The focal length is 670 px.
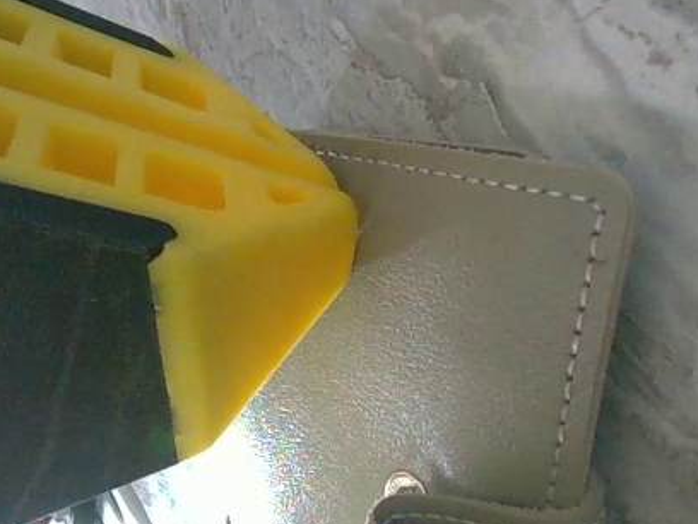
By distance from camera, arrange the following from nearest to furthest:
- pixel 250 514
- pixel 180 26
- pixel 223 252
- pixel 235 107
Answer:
pixel 223 252 < pixel 235 107 < pixel 250 514 < pixel 180 26

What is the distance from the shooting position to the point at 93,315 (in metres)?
0.073

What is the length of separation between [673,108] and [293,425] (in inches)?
3.16

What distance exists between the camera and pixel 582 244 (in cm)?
7.7

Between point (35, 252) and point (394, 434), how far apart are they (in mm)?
58

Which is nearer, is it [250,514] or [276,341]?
[276,341]

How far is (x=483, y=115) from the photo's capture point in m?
0.102

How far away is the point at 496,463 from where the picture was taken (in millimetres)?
88

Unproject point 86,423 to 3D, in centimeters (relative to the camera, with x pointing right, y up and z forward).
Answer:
(-3.2, -2.0, 8.2)

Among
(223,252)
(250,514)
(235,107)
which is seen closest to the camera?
(223,252)

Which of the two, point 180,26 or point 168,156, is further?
point 180,26

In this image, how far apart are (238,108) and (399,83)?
2.8cm

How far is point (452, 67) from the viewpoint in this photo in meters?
0.106

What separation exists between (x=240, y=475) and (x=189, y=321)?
7.3 cm

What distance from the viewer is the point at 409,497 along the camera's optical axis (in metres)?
0.091

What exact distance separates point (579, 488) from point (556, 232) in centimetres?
3.2

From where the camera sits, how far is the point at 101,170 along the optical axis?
0.276 ft

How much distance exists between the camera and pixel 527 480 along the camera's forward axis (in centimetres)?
8.5

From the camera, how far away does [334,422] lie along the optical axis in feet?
0.368

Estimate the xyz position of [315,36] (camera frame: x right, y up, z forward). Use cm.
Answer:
(-0.6, 4.3, 13.3)

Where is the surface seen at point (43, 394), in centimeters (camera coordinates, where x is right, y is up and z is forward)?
(-3.5, -1.5, 7.7)

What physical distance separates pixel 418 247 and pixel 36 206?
49 millimetres

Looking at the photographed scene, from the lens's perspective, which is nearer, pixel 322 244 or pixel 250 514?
pixel 322 244
